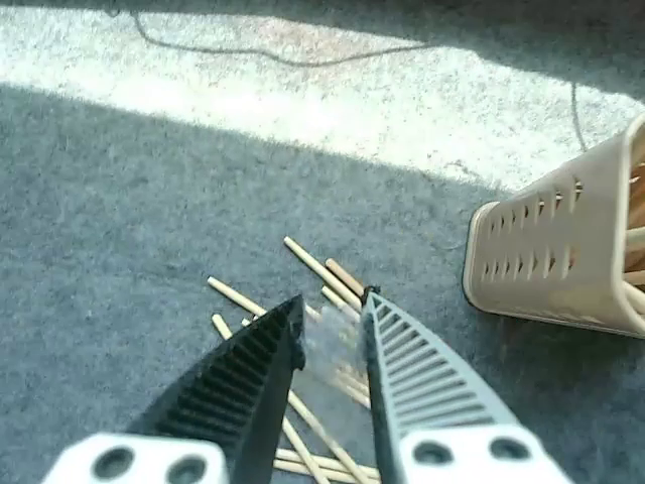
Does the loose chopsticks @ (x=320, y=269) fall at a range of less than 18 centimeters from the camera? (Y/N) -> N
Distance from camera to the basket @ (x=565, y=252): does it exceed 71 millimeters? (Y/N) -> Y
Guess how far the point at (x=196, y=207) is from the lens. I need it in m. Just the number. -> 0.304
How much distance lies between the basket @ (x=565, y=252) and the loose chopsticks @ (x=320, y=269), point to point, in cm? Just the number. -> 15.1
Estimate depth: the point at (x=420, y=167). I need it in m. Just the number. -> 0.307
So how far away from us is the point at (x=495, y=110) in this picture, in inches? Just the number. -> 12.3
